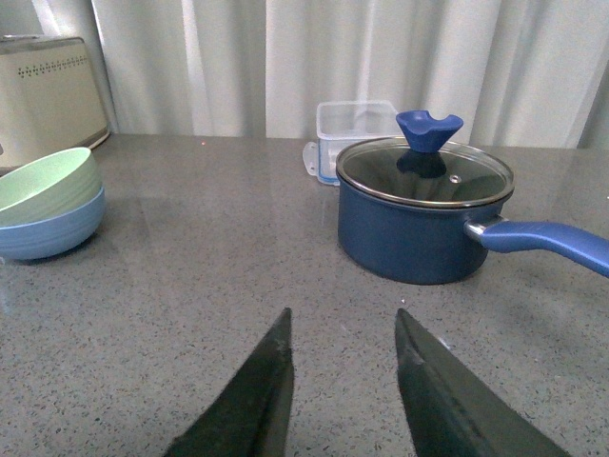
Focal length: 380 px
The gripper's remaining advance to be level with the green bowl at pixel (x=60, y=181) is 0.24 meters.
The left-right offset of the green bowl with respect to the end effector is 0.23 meters to the left.
